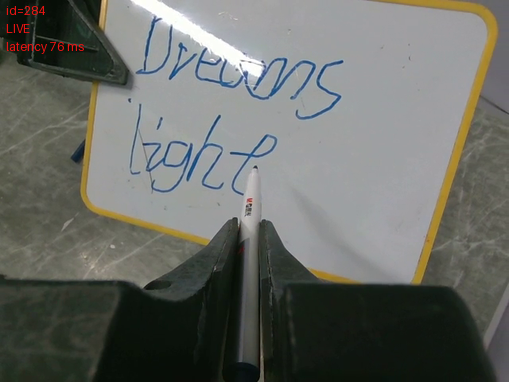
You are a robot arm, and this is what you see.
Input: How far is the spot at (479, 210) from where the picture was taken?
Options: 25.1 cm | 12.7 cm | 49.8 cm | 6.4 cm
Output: 49.8 cm
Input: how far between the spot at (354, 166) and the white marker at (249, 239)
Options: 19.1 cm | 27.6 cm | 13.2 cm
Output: 13.2 cm
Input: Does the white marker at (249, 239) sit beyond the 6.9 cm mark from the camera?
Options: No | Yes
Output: Yes
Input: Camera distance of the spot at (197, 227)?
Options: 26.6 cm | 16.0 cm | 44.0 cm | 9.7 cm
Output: 26.6 cm
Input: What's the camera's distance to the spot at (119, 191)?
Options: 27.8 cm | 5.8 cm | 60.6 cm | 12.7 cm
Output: 27.8 cm
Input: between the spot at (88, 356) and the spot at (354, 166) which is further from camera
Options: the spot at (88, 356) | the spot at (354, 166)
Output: the spot at (354, 166)
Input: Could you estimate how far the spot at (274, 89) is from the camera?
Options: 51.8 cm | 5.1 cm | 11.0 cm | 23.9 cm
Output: 23.9 cm
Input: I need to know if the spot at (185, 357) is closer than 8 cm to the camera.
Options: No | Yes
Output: Yes
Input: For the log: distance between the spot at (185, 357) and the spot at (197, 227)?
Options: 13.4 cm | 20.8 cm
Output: 20.8 cm
